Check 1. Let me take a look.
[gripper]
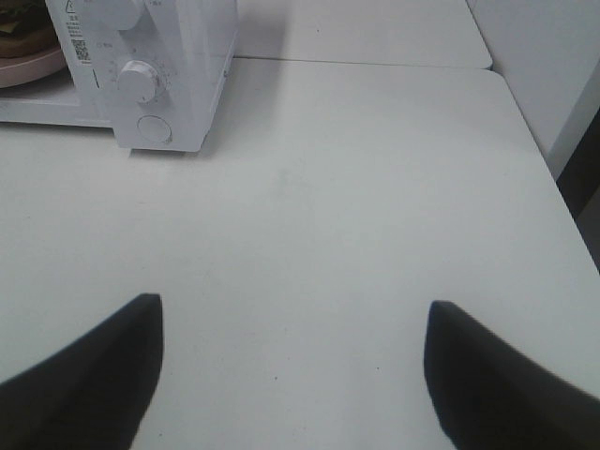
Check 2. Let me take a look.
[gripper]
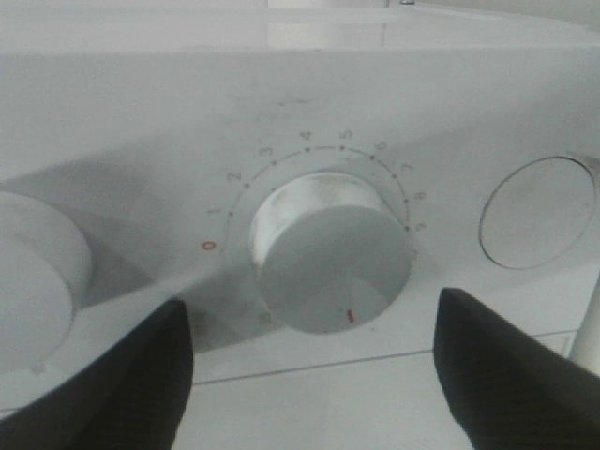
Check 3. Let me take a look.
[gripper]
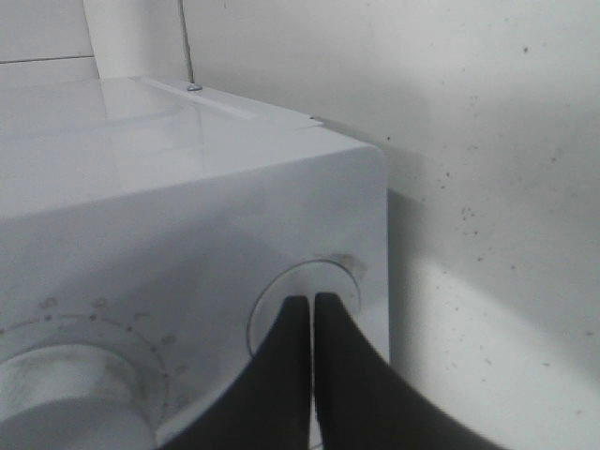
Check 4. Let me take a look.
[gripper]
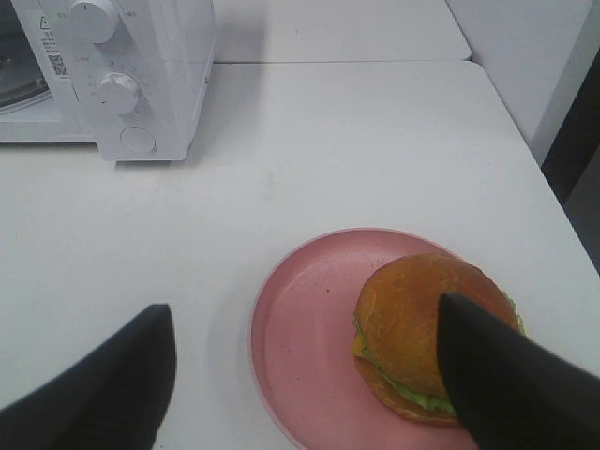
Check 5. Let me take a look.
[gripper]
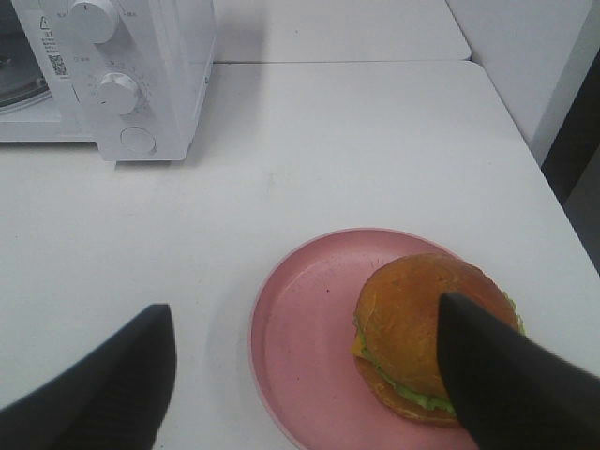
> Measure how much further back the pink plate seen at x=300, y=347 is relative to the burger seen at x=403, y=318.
3.4 in
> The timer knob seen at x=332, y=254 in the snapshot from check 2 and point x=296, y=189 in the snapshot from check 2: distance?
0.7 in
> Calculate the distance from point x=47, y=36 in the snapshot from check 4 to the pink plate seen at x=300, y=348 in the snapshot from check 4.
13.9 in
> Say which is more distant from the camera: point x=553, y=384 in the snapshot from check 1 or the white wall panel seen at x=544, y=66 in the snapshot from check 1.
the white wall panel seen at x=544, y=66 in the snapshot from check 1
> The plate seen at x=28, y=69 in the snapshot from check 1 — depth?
20.5 in
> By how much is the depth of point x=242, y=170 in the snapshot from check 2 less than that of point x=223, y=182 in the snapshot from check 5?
16.4 in
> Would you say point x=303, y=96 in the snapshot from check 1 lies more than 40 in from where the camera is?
no
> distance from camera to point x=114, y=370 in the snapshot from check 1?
3.6 in
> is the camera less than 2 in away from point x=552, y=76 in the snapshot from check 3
no
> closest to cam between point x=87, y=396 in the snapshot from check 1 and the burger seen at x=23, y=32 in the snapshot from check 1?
point x=87, y=396 in the snapshot from check 1
